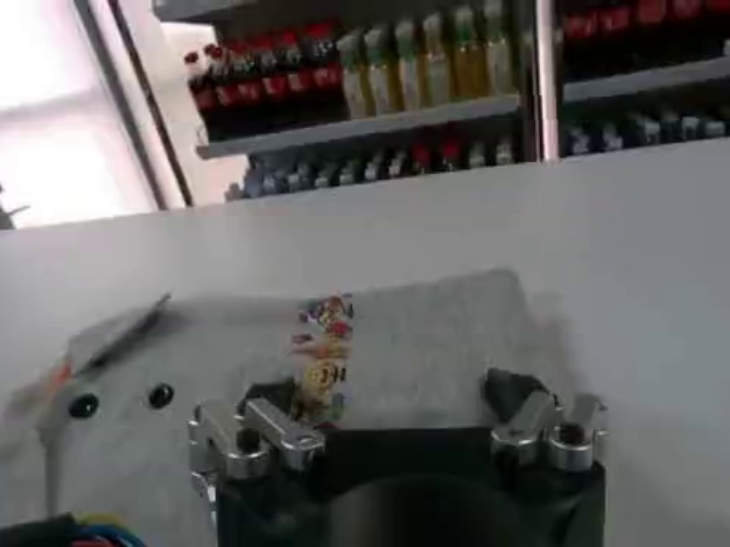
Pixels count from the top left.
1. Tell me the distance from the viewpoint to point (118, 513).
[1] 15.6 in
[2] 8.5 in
2
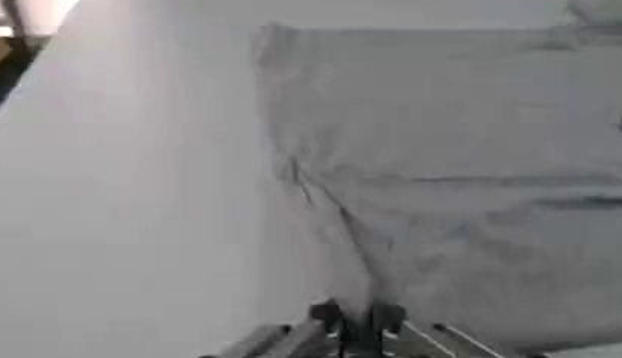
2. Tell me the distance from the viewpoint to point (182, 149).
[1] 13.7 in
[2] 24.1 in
1
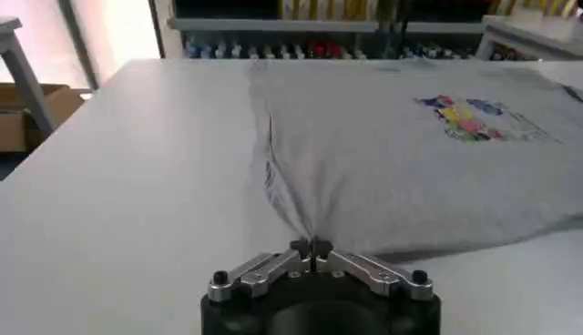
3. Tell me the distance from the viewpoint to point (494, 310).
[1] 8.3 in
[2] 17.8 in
1
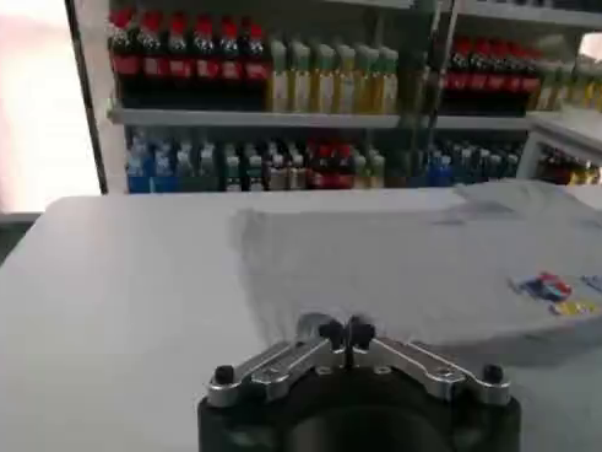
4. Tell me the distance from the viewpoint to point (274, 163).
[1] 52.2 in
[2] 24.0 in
1
